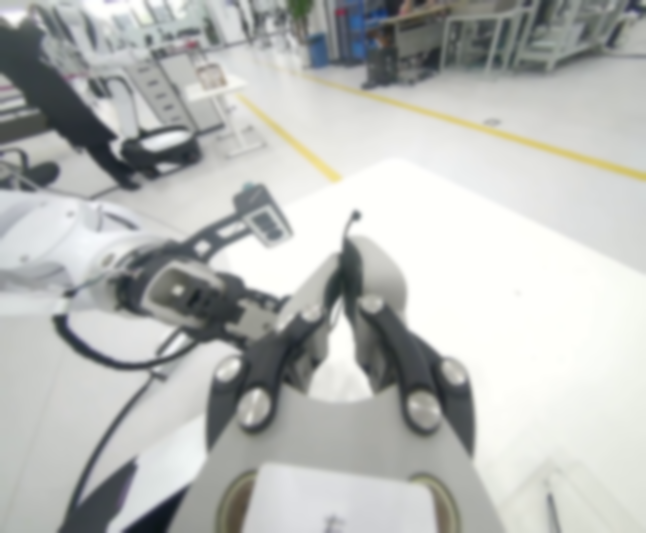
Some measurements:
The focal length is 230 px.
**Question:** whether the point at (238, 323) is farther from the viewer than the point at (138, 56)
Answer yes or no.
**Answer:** No.

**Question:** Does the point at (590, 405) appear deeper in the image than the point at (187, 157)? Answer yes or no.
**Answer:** No.

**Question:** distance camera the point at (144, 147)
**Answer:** 230.1cm.

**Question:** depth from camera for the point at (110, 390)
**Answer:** 106.4cm.

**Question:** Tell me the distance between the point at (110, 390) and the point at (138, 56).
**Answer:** 255.3cm.

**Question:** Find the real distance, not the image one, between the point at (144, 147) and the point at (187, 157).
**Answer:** 37.6cm.

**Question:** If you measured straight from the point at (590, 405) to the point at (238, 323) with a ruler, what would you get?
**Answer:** 41.8cm.

